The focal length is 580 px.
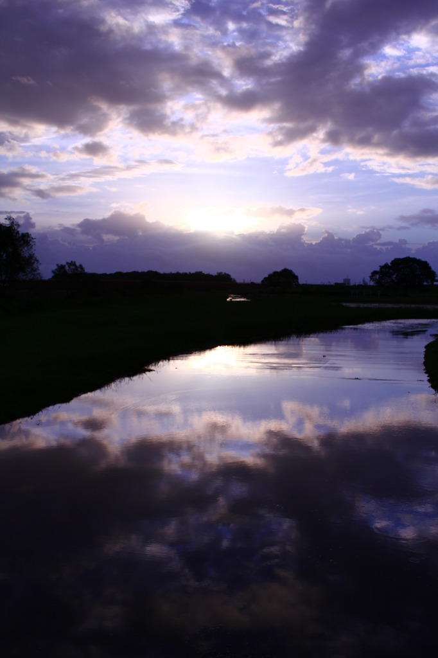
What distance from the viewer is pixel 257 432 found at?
10.8 m

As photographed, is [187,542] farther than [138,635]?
Yes

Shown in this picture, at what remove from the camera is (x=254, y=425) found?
1140 cm

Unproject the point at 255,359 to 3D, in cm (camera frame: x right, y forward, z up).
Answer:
(140, 2253, -118)

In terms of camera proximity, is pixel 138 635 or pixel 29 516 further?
pixel 29 516

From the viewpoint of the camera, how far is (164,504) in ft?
23.8

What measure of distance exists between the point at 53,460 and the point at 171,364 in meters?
12.0

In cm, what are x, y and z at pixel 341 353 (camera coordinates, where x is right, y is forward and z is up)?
(528, 2520, -107)

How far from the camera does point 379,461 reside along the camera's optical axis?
357 inches

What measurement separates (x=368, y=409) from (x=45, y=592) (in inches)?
361

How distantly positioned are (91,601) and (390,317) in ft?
187

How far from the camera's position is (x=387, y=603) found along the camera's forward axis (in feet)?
16.5

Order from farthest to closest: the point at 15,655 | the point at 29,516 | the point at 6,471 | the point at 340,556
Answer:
the point at 6,471
the point at 29,516
the point at 340,556
the point at 15,655

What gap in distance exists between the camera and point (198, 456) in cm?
929

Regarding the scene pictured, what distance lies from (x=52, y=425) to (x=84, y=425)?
2.16 ft

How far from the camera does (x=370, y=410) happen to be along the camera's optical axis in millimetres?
12836

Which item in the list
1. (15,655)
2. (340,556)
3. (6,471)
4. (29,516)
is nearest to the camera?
(15,655)

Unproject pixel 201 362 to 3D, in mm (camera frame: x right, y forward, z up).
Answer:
(-637, 21844, -1238)

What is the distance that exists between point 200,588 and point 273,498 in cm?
237

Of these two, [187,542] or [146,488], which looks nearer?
[187,542]

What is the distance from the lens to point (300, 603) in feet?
16.5

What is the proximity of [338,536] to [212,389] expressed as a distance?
30.6 ft

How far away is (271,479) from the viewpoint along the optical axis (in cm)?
816
